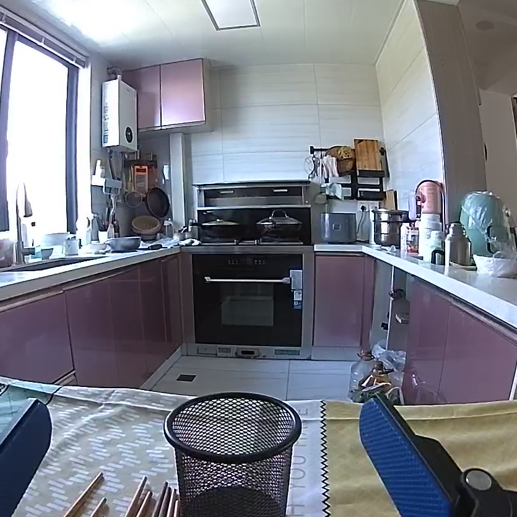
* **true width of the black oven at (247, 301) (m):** 0.79
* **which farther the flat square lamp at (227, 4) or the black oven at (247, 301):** black oven
